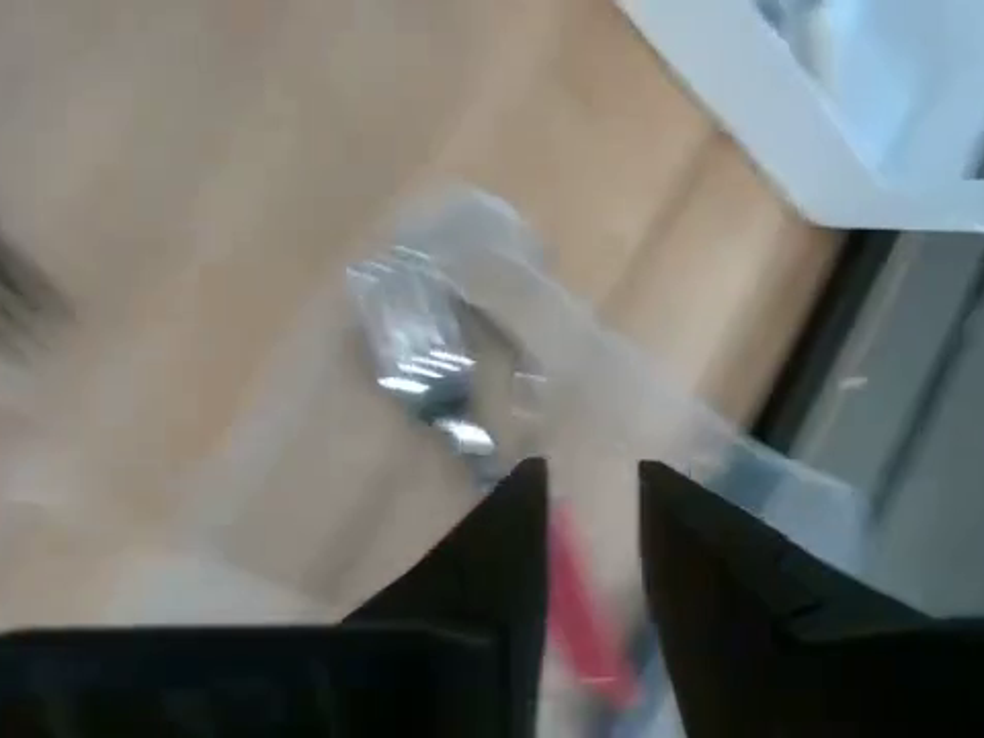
**Suppose you tipped the photo onto its side so its top edge faced right. Which of the fork at (406, 300) or the red handle at (583, 632) would sit nearer the left edge?**
the red handle

**Is the gripper's left side, from the camera's view, the side facing the fork at (406, 300)?**
yes

**If I want to set a napkin beside the red handle at (583, 632) on the side away from the fork at (406, 300), which side of the red handle at (583, 632) is that in the image, left or right?**
right

